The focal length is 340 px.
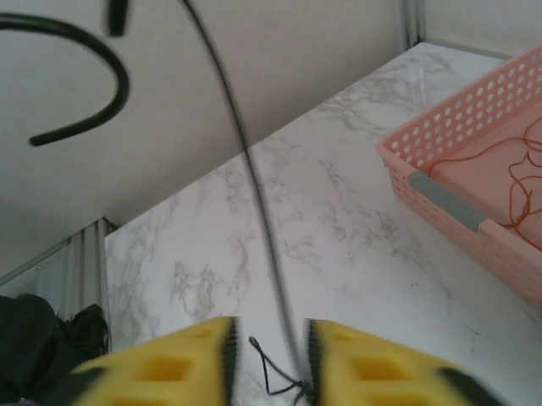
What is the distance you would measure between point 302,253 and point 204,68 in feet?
1.197

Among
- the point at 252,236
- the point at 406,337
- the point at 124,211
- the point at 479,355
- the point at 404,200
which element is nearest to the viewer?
the point at 479,355

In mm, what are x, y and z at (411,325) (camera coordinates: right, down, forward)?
(129, 110, 306)

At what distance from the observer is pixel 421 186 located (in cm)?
30.7

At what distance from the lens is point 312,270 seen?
0.386 m

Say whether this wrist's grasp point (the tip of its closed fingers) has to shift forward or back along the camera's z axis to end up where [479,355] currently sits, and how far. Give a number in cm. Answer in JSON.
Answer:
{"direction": "forward", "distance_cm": 17.8}

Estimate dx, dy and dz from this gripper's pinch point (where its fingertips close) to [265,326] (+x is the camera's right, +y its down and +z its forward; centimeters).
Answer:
(-0.6, 9.5, 26.6)

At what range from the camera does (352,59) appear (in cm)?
67.9

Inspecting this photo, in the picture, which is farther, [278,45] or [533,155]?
[278,45]

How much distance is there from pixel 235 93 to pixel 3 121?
35.9cm

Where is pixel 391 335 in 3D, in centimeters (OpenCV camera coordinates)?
(11.1, 12.0, 30.7)

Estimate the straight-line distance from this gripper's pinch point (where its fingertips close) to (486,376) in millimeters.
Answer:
257

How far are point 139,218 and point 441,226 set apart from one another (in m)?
0.478

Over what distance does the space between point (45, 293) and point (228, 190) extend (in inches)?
13.54

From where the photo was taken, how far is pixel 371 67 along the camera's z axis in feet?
2.323

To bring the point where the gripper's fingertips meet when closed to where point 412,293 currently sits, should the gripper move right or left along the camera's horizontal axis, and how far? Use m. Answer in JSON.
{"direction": "right", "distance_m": 0.137}

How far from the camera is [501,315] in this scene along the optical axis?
0.284 metres

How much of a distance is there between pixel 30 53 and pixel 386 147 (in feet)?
1.603

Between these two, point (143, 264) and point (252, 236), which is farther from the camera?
point (143, 264)

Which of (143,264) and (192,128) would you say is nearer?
(143,264)

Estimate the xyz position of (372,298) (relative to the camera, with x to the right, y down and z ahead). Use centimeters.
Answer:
(10.2, 9.4, 33.7)

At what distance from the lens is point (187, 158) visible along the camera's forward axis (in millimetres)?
641

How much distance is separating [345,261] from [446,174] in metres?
0.165

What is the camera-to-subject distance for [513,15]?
50.4 cm

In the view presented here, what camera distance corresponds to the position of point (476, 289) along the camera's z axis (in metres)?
0.306

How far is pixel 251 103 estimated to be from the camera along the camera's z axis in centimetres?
63.7

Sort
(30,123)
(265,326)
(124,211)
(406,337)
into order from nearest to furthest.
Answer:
(406,337)
(265,326)
(30,123)
(124,211)
